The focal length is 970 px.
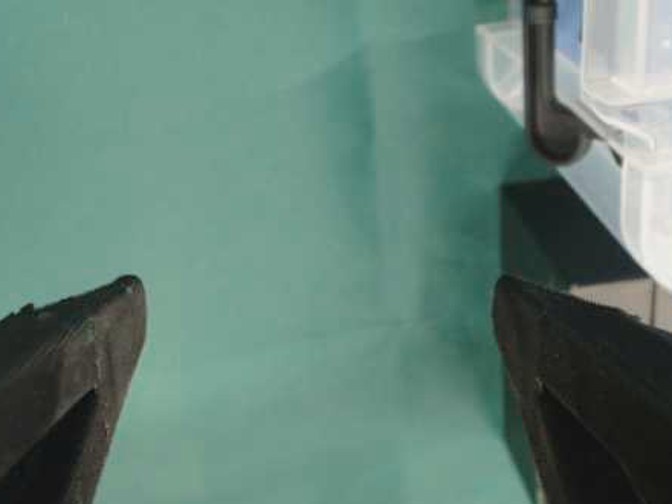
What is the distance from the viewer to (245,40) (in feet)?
1.21

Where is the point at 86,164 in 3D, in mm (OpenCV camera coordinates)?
(-98, -35, 381)

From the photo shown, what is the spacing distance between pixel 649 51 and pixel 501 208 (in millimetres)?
194

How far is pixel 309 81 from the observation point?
0.38m

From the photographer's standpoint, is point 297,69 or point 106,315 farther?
point 297,69

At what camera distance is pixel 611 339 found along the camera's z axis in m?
0.12

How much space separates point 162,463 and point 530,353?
340 millimetres

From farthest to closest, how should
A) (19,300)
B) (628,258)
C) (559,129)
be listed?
(19,300) → (628,258) → (559,129)

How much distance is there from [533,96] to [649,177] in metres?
0.06

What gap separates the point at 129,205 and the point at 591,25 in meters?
0.22

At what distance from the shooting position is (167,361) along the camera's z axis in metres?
0.43

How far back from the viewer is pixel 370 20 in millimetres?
375

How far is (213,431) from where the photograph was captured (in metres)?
0.45

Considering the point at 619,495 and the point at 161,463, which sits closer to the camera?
the point at 619,495

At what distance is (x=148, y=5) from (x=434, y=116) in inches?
4.78

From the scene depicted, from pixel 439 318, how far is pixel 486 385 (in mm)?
47

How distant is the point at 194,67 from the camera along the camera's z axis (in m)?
0.37

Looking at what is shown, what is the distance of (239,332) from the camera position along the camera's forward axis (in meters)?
0.43

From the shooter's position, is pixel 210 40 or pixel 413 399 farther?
pixel 413 399

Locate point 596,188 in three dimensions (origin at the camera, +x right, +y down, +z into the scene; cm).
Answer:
(7.8, -1.9, 29.3)

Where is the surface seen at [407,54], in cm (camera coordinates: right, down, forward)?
(2.8, -7.8, 38.3)

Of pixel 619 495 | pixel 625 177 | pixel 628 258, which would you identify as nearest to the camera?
pixel 619 495

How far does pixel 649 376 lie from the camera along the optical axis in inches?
4.37
